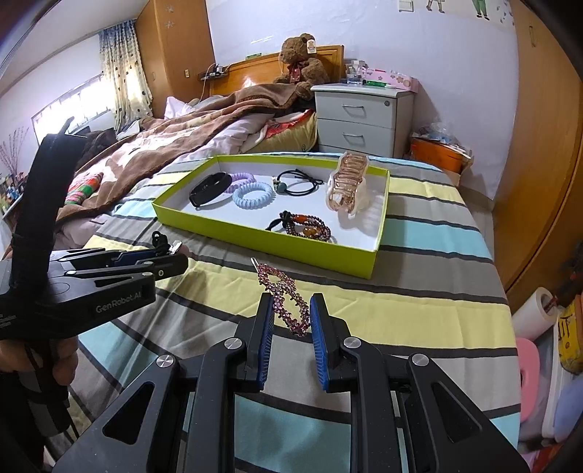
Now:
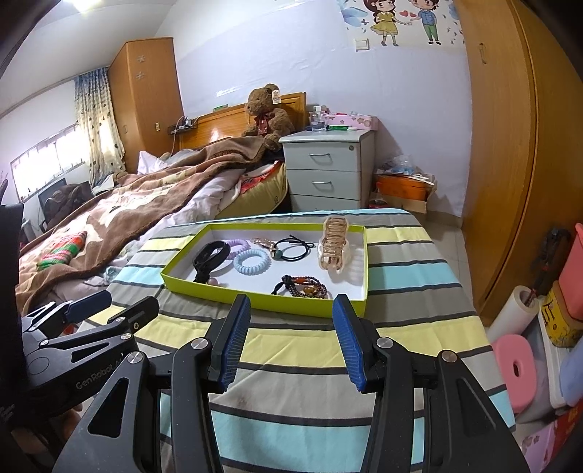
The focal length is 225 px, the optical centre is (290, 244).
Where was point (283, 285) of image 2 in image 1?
[280, 222]
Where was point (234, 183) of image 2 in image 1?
[260, 127]
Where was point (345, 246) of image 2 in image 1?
[360, 185]
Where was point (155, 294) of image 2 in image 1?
[147, 226]
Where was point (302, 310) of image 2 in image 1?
[297, 254]
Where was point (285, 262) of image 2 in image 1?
[288, 196]
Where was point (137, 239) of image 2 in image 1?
[150, 177]
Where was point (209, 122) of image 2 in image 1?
[241, 69]
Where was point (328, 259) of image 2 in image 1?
[339, 199]
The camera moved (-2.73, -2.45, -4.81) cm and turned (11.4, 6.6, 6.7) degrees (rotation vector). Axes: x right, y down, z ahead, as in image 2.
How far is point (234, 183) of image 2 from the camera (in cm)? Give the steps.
In image 1: (260, 127)
Lens distortion: too large to triangulate
Depth by eye ≈ 98.4 cm
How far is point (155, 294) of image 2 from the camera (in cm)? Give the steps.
In image 1: (147, 226)
Lens distortion: too large to triangulate
Depth by eye ≈ 29.5 cm
